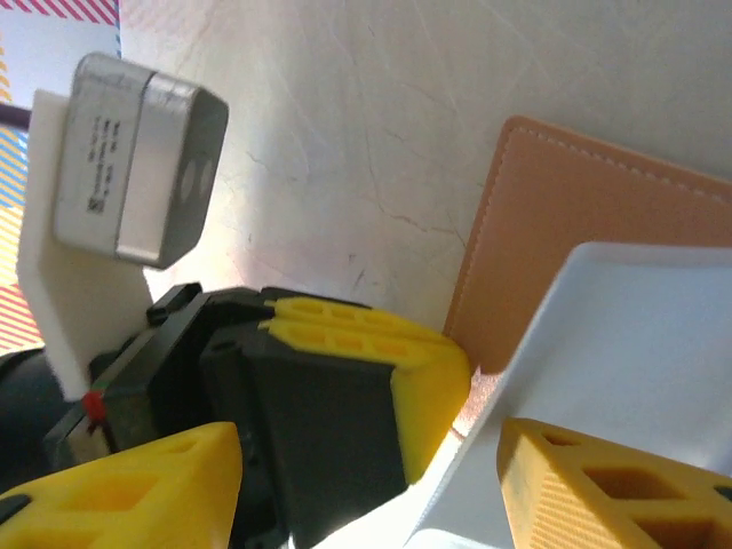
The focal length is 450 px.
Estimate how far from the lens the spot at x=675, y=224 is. That's 9.8 cm.
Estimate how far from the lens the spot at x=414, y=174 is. That's 15.3 cm.
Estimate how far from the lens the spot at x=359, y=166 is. That's 17.3 cm.
